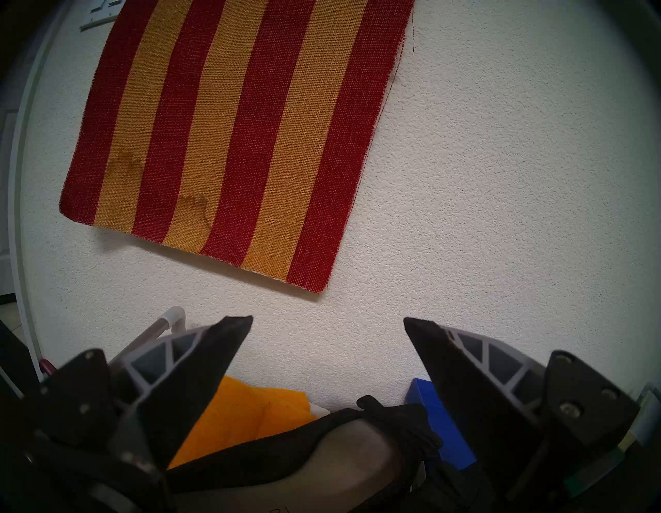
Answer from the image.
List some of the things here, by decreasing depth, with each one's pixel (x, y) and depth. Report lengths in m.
1. red yellow striped cloth: [239, 133]; 0.254 m
2. blue box: [454, 450]; 0.243 m
3. orange cloth: [238, 412]; 0.205 m

